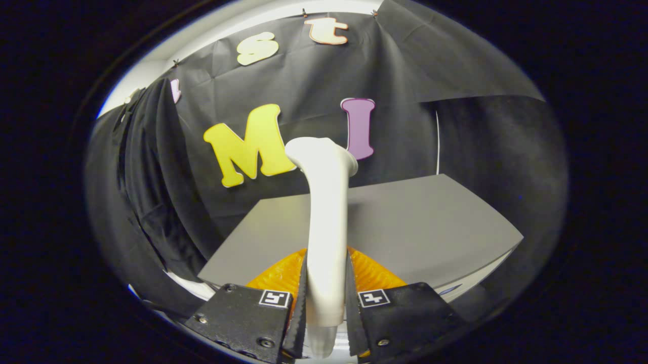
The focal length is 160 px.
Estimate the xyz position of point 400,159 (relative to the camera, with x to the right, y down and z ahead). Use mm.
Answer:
(335, -135, 700)

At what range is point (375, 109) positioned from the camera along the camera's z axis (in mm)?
618

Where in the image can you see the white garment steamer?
(326,222)

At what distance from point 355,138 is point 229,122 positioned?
0.59m

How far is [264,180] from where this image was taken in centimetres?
70.5

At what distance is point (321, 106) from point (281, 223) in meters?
0.56

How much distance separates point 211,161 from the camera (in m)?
0.65

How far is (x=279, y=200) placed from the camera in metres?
0.42

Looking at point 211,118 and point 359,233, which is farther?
point 211,118

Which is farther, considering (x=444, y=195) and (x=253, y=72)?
(x=253, y=72)

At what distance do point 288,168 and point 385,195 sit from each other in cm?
47.8

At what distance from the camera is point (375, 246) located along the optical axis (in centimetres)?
19.9

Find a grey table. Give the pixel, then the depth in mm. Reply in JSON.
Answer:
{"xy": [430, 227], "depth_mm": 202}

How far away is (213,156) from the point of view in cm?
64.8

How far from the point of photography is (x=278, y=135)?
0.64 meters

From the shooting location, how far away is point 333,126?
0.64 metres

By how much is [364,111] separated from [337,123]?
0.440ft

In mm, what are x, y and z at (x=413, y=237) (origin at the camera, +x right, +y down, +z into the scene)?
(120, 85, 196)

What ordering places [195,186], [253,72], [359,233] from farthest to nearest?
[195,186] > [253,72] > [359,233]
